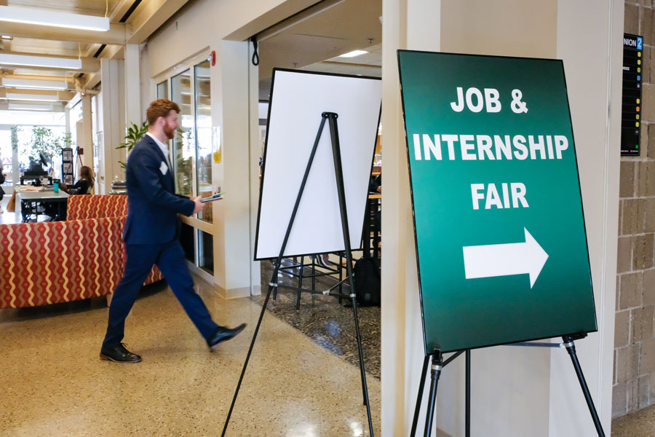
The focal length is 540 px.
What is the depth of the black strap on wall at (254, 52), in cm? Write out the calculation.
Edge pixels: (254, 35), (255, 66)
Physical size ≈ 28.9 cm
Apparent size = sqrt((255 - 254)^2 + (66 - 35)^2) = 31 px
Distance from the camera = focal length * physical size / apparent size = 540 * 28.9 / 31 = 503.4 cm
